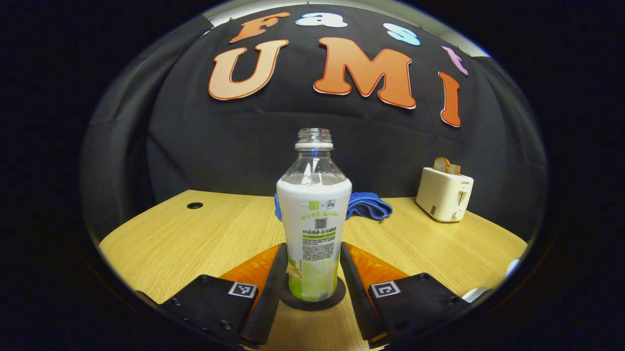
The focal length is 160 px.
From where the picture was taken, point [438, 176] is about 36.5 cm away.
Point [310, 273] lies at roughly 11.0 cm from the camera.
From the viewpoint of this photo, point [298, 69] is 36.6 cm away.
In the depth comparison of point [432, 125] and point [239, 231], the closer one is point [239, 231].
The z-distance from the camera to point [184, 230] is 25.3 cm.
